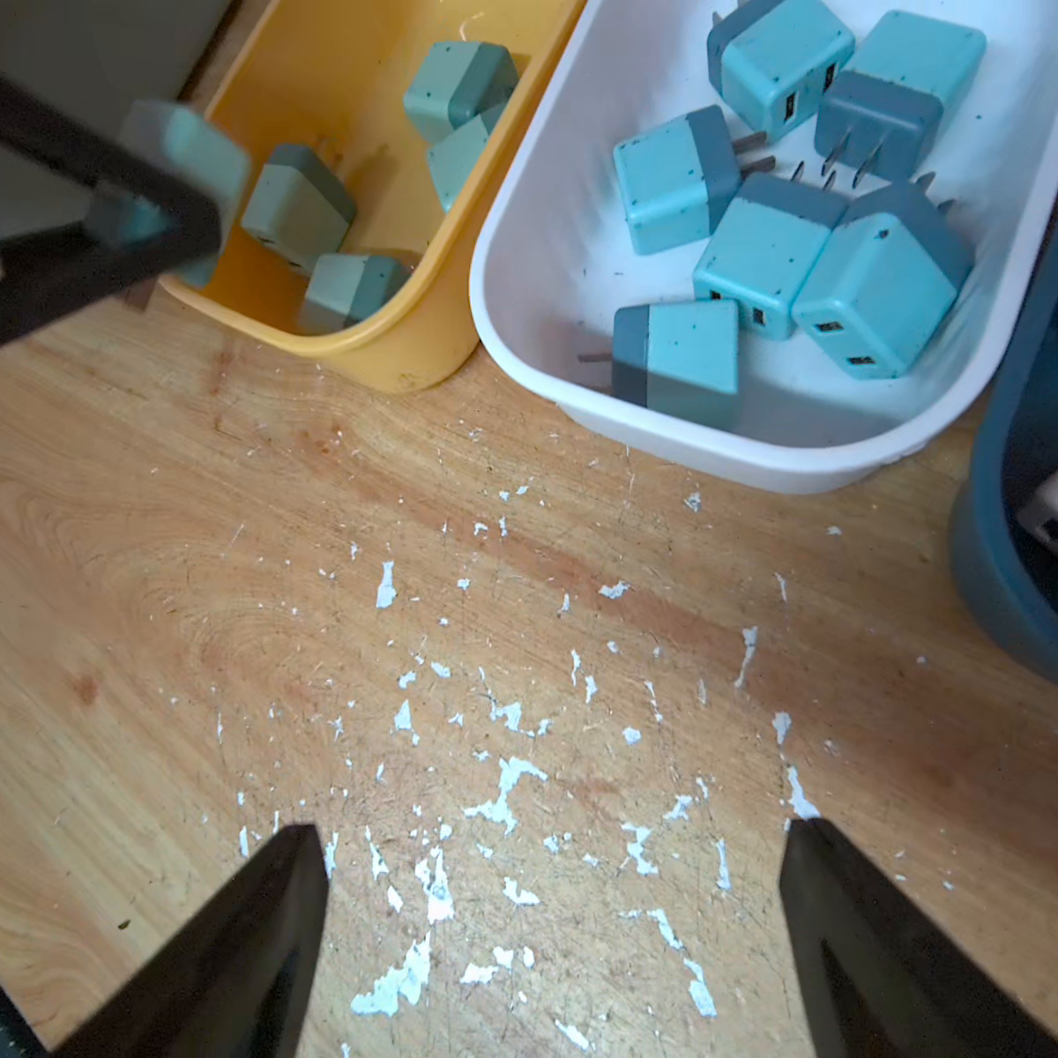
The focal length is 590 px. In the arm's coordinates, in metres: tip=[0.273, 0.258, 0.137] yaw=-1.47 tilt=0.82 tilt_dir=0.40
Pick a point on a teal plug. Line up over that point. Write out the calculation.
Teal plug: at (897, 93)
Spot straight below the gripper: (660, 783)
Gap right in the picture ~ 0.101 m
Gap up in the picture ~ 0.223 m
Picture right, in the arm's axes = (cos(yaw), sin(yaw)) = (cos(-1.47), sin(-1.47)) = (0.101, -0.995)
Picture up, in the arm's axes = (-sin(yaw), cos(yaw)) = (0.995, 0.101)
Move = gap right * picture right + gap up * picture up = 0.101 * (0.101, -0.995) + 0.223 * (0.995, 0.101) = (0.232, -0.078) m
Goal = tip + move = (0.273, 0.258) + (0.232, -0.078) = (0.505, 0.180) m
Length of the move = sqrt(0.232**2 + (-0.078)**2) = 0.245 m
Lined up before the move (within 0.02 m)? 0.245 >= 0.02, so no
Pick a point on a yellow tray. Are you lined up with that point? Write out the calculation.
Yellow tray: at (320, 75)
Spot straight below the gripper: (660, 783)
Gap right in the picture ~ -0.164 m
Gap up in the picture ~ 0.330 m
Picture right, in the arm's axes = (cos(yaw), sin(yaw)) = (cos(-1.47), sin(-1.47)) = (0.101, -0.995)
Picture up, in the arm's axes = (-sin(yaw), cos(yaw)) = (0.995, 0.101)
Move = gap right * picture right + gap up * picture up = -0.164 * (0.101, -0.995) + 0.330 * (0.995, 0.101) = (0.312, 0.197) m
Goal = tip + move = (0.273, 0.258) + (0.312, 0.197) = (0.585, 0.455) m
Length of the move = sqrt(0.312**2 + 0.197**2) = 0.369 m
Lined up (within 0.02 m)? 0.369 >= 0.02, so no
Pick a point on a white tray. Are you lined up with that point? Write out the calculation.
White tray: at (555, 270)
Spot straight below the gripper: (660, 783)
Gap right in the picture ~ -0.033 m
Gap up in the picture ~ 0.190 m
Picture right, in the arm's axes = (cos(yaw), sin(yaw)) = (cos(-1.47), sin(-1.47)) = (0.101, -0.995)
Picture up, in the arm's axes = (-sin(yaw), cos(yaw)) = (0.995, 0.101)
Move = gap right * picture right + gap up * picture up = -0.033 * (0.101, -0.995) + 0.190 * (0.995, 0.101) = (0.186, 0.052) m
Goal = tip + move = (0.273, 0.258) + (0.186, 0.052) = (0.459, 0.310) m
Length of the move = sqrt(0.186**2 + 0.052**2) = 0.193 m
Lined up (within 0.02 m)? 0.193 >= 0.02, so no
